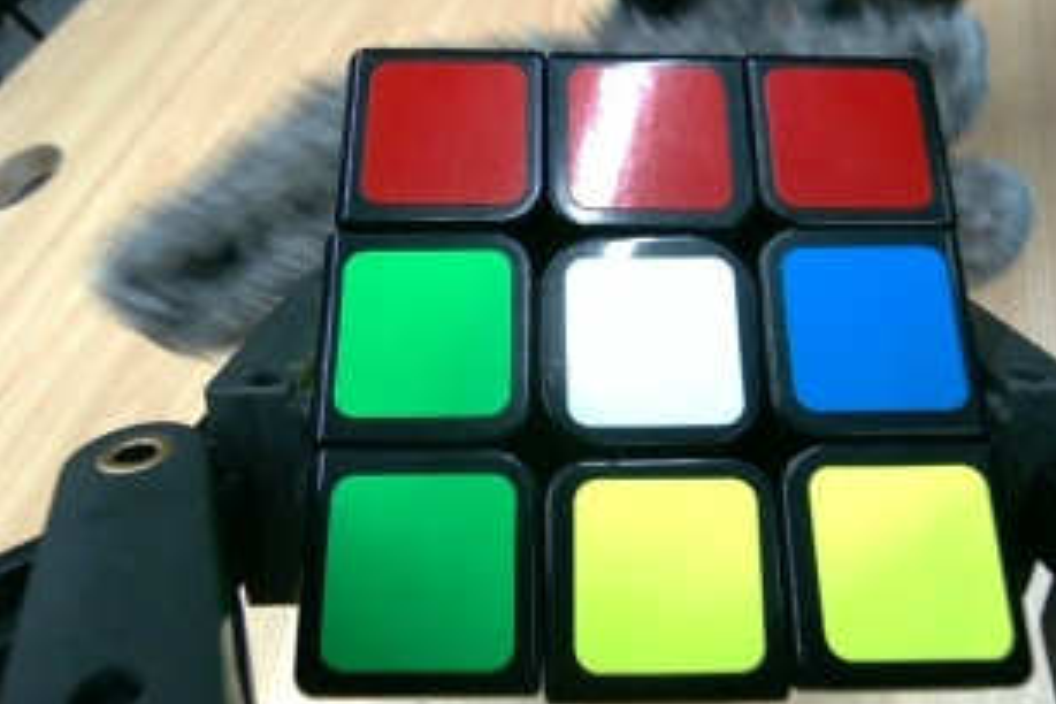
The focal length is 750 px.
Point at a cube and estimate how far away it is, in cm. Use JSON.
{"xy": [657, 367], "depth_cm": 7.1}
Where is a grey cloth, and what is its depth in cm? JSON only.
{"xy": [194, 264], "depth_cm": 11.2}
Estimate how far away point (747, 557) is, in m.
0.07
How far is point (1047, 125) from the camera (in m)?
0.26
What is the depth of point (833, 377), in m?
0.07
